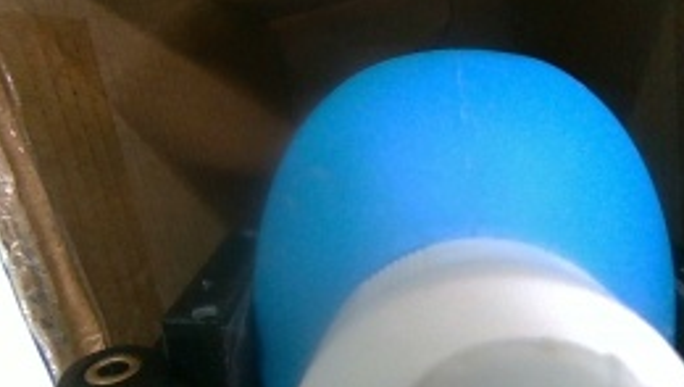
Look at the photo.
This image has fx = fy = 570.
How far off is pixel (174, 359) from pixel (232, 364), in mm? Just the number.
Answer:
7
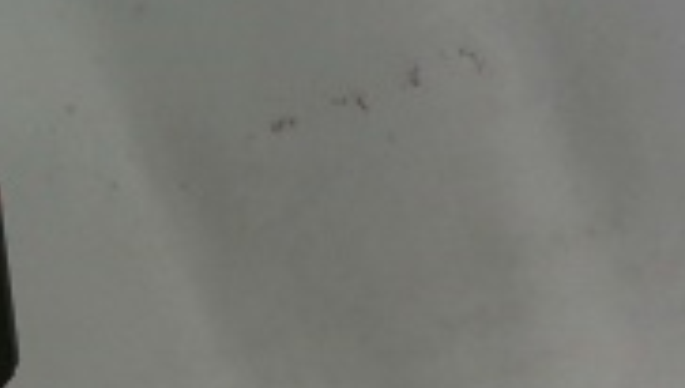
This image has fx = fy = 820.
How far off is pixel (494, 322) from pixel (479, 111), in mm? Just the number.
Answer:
37
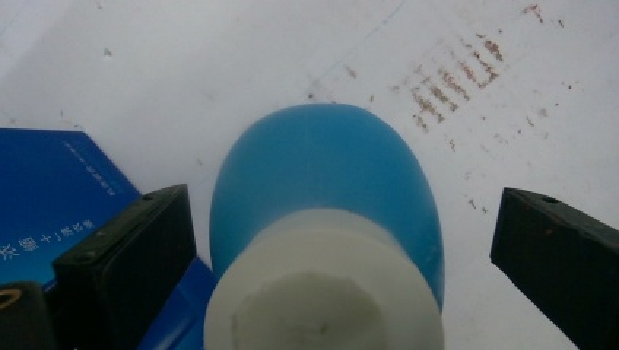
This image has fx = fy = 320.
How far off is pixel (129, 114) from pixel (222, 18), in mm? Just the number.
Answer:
97
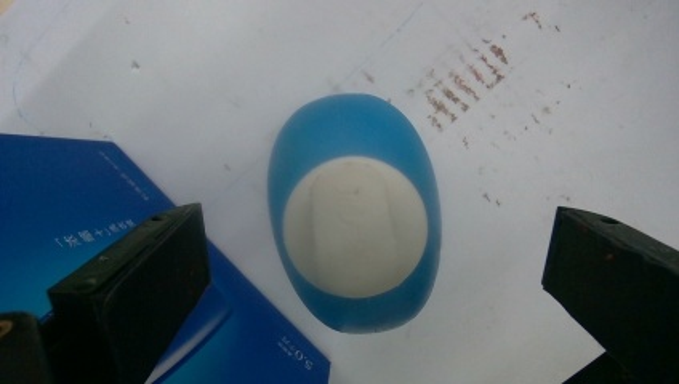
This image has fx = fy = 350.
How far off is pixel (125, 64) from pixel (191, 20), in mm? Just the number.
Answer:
60
